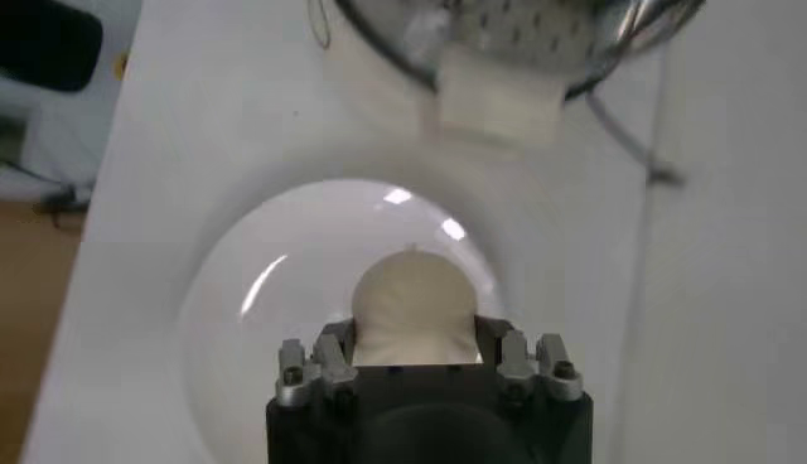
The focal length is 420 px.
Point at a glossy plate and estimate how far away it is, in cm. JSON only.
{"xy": [284, 267], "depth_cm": 40.5}
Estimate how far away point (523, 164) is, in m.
0.480
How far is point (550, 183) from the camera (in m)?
0.486
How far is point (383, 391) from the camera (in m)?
0.153
